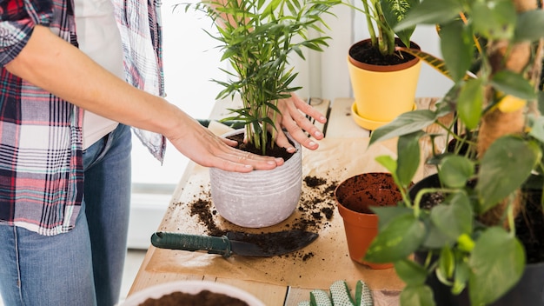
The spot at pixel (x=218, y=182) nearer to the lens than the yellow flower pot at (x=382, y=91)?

yes

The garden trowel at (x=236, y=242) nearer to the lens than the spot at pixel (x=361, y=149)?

yes

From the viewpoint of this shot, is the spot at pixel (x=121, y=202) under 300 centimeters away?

yes

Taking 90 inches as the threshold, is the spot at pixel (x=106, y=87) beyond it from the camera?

no

